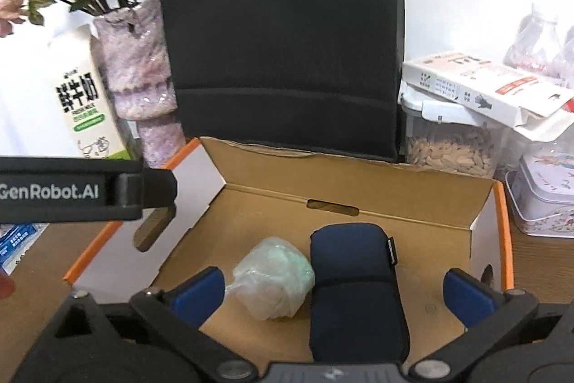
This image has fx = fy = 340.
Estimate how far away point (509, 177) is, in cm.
35.9
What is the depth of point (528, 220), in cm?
30.4
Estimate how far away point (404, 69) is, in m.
0.310
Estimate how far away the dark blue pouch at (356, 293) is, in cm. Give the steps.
True size ≈ 6.8 cm
Edge pixels: (312, 292), (400, 294)
Size in the image = √((400 − 312)² + (294 − 292)²) = 88 px
Distance from the camera = focal length × true size ÷ size in the image = 340 × 6.8 ÷ 88 = 26.3 cm
